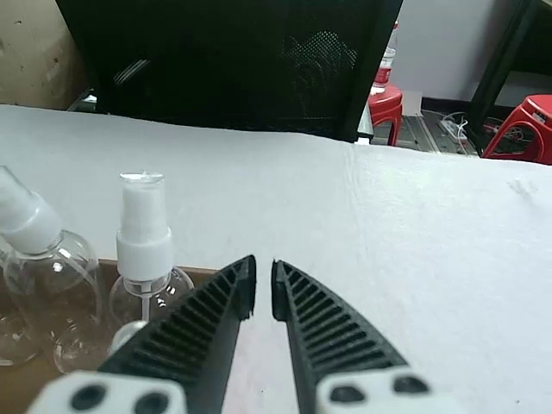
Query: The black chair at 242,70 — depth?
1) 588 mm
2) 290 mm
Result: 1
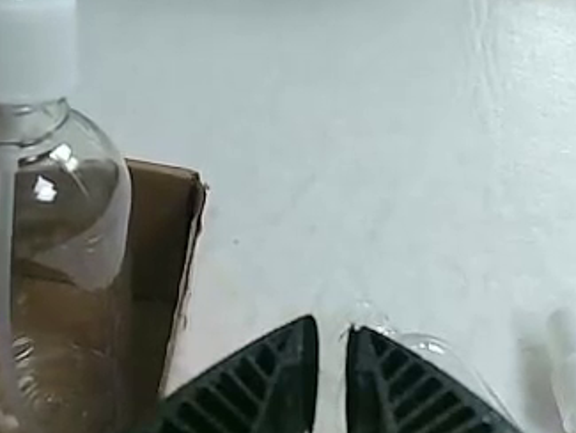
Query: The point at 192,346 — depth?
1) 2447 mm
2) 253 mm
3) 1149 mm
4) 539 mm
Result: 2
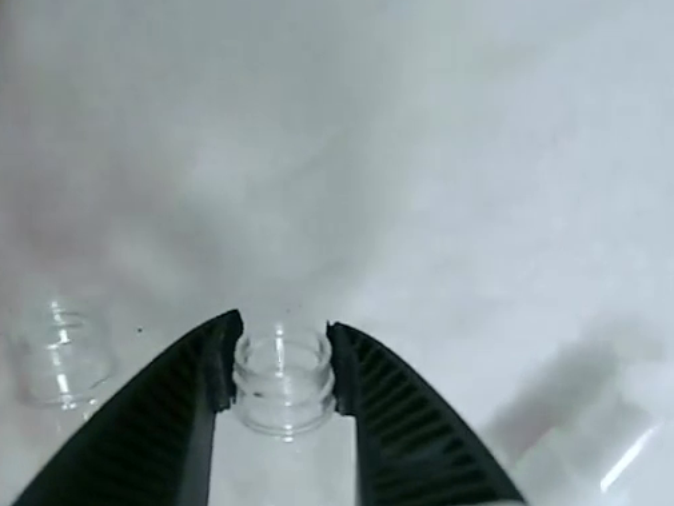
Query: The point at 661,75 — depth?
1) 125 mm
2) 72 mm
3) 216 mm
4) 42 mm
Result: 1
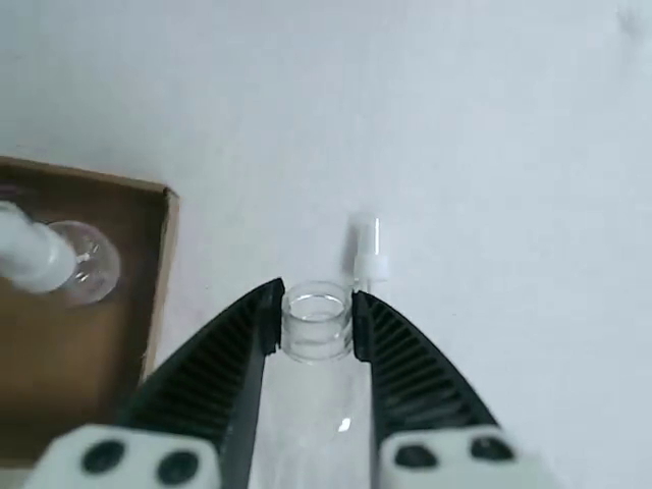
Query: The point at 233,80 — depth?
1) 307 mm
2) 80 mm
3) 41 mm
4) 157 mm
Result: 1
